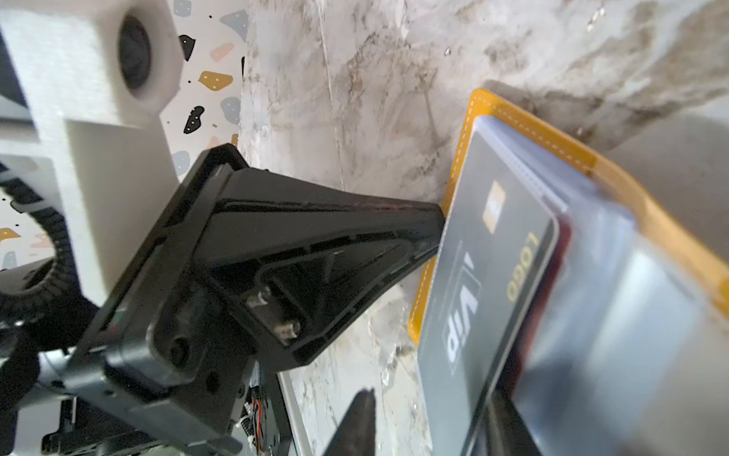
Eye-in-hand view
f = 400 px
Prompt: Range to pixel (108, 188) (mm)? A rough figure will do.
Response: approx. 129 millimeters

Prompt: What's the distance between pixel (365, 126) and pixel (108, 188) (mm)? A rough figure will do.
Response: approx. 120 millimeters

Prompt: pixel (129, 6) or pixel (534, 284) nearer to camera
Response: pixel (534, 284)

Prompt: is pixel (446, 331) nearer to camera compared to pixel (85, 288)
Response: yes

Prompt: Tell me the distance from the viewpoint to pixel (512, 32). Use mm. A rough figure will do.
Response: approx. 116 millimeters

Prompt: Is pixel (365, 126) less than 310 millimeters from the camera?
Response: yes

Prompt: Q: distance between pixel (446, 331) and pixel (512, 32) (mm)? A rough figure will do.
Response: approx. 89 millimeters

